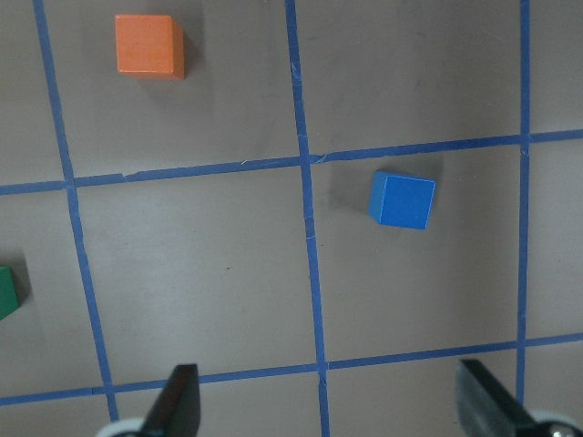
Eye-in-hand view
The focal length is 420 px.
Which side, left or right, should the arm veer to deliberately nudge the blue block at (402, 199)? right
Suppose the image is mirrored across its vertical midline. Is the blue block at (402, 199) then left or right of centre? left
